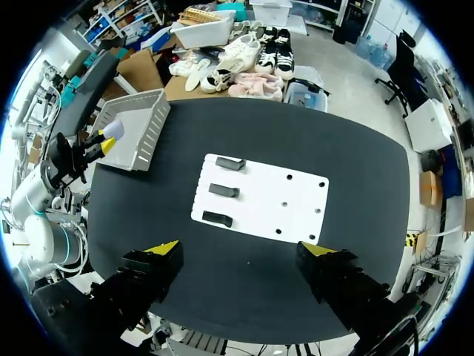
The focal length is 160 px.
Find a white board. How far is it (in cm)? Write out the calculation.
Pixel: (280, 203)
Opposite edges: (253, 234), (268, 165)
Size in pixels = √((268 - 253)² + (234 - 165)²) = 71 px
Physical size ≈ 15.8 cm
Distance = focal length × physical size / size in pixels = 160 × 15.8 / 71 = 35.6 cm
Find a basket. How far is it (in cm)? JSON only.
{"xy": [142, 111], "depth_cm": 43.0}
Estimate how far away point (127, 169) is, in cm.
31.1
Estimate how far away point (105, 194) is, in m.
0.403
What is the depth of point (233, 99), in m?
0.394
